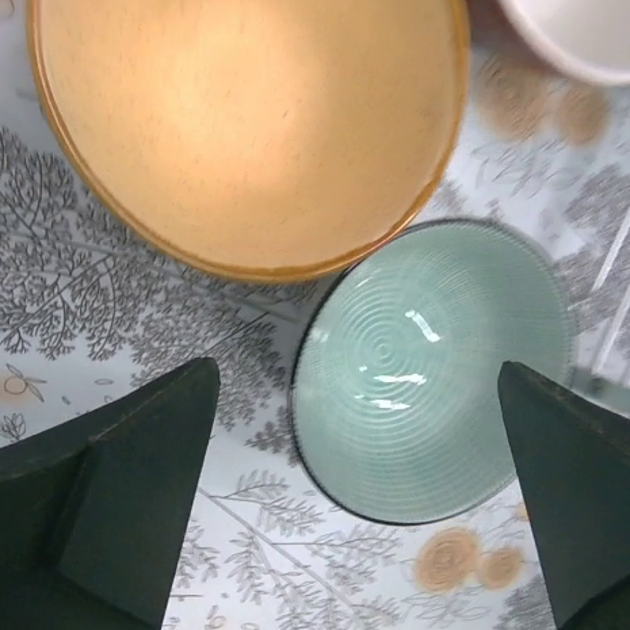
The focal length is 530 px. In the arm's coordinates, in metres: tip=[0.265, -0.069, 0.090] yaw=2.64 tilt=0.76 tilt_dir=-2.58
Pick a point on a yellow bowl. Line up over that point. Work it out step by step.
Yellow bowl: at (266, 125)
Where the gripper would land: (281, 315)
Gap right in the image: about -0.008 m
Gap up in the image: about 0.072 m
Image right, in the arm's axes = (cos(yaw), sin(yaw)) = (cos(2.64), sin(2.64)) = (-0.877, 0.481)
Image up, in the arm's axes = (-sin(yaw), cos(yaw)) = (-0.481, -0.877)
Move = gap right * image right + gap up * image up = -0.008 * (-0.877, 0.481) + 0.072 * (-0.481, -0.877) = (-0.028, -0.067) m
Target = tip + move = (0.265, -0.069) + (-0.028, -0.067) = (0.237, -0.136) m
Distance to move = sqrt((-0.028)^2 + (-0.067)^2) = 0.073 m
Lined up before the move (within 0.02 m)? 0.073 >= 0.02, so no
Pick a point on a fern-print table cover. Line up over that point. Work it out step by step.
Fern-print table cover: at (64, 312)
Where the gripper would land: (281, 315)
Gap right in the image: about -0.079 m
Gap up in the image: about 0.008 m
Image right, in the arm's axes = (cos(yaw), sin(yaw)) = (cos(2.64), sin(2.64)) = (-0.877, 0.481)
Image up, in the arm's axes = (-sin(yaw), cos(yaw)) = (-0.481, -0.877)
Move = gap right * image right + gap up * image up = -0.079 * (-0.877, 0.481) + 0.008 * (-0.481, -0.877) = (0.065, -0.045) m
Target = tip + move = (0.265, -0.069) + (0.065, -0.045) = (0.330, -0.114) m
Distance to move = sqrt(0.065^2 + (-0.045)^2) = 0.079 m
Lined up before the move (within 0.02 m)? 0.079 >= 0.02, so no
